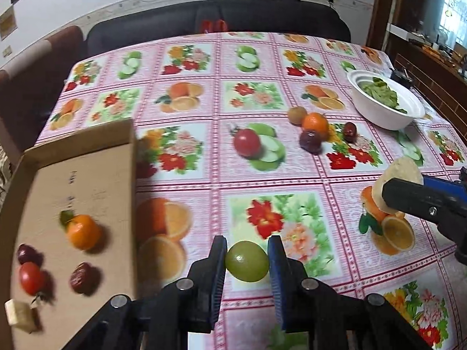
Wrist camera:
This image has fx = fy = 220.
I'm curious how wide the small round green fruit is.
25mm
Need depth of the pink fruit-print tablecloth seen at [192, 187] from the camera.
229mm
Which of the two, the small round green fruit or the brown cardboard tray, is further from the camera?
The brown cardboard tray
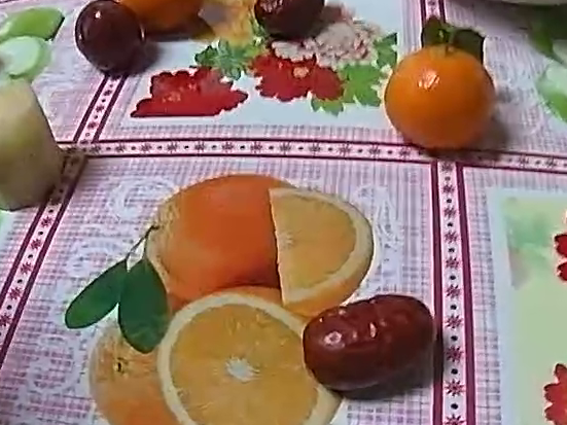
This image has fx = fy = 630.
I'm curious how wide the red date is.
20mm
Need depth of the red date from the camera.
138mm
